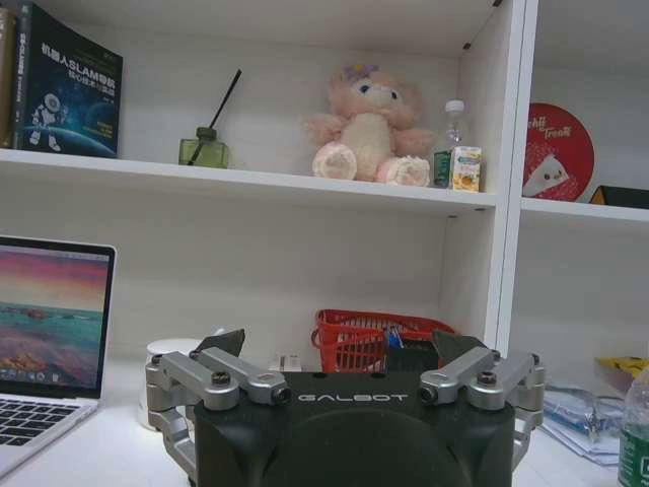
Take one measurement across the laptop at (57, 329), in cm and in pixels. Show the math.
Real size ≈ 23.5 cm
Endpoints: (57, 241), (57, 436)
Apparent size = 436 - 241 = 195 px
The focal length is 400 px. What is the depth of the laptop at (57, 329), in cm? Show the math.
Distance from the camera = focal length × real size / apparent size = 400 × 23.5 / 195 = 48.2 cm
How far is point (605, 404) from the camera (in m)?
0.592
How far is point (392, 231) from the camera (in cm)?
81.2
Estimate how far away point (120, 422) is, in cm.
47.5
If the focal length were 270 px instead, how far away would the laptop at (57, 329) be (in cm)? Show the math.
Distance from the camera = focal length × real size / apparent size = 270 × 23.5 / 195 = 32.5 cm
